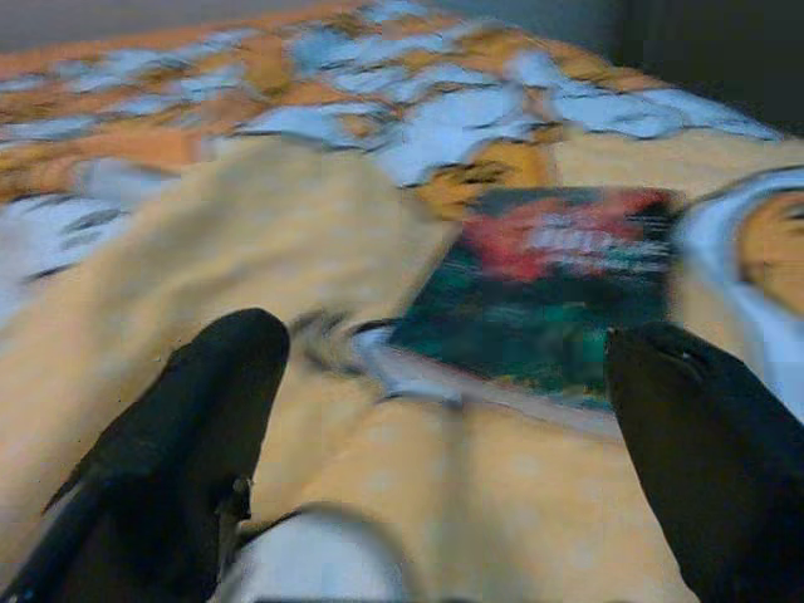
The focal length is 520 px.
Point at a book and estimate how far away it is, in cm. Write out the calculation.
Pixel: (548, 266)
Endpoints: (446, 256), (656, 320)
Apparent size = √((656 − 446)² + (320 − 256)²) = 220 px
Physical size ≈ 12.6 cm
Distance from the camera = focal length × physical size ÷ apparent size = 520 × 12.6 ÷ 220 = 29.8 cm
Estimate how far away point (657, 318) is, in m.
0.264
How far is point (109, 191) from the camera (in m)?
0.357
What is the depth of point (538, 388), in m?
0.238
